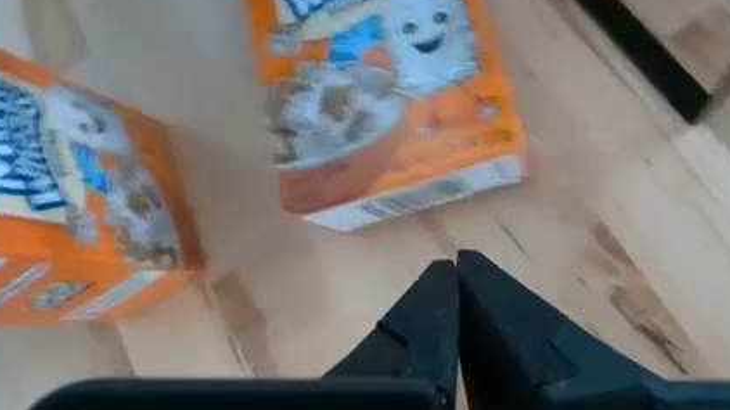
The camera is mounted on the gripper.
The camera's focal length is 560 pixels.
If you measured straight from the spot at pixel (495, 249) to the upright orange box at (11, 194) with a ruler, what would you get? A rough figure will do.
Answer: 142 millimetres
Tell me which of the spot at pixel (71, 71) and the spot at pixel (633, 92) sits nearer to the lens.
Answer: the spot at pixel (633, 92)
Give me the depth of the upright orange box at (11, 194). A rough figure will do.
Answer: 155 millimetres
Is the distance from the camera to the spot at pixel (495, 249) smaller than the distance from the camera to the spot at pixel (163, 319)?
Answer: yes
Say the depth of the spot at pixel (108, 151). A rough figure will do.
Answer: 198 millimetres
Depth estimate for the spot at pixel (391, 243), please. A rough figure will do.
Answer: 197 millimetres
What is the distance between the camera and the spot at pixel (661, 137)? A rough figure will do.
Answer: 173 millimetres
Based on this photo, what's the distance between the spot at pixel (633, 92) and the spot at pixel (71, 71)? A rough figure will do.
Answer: 240 millimetres
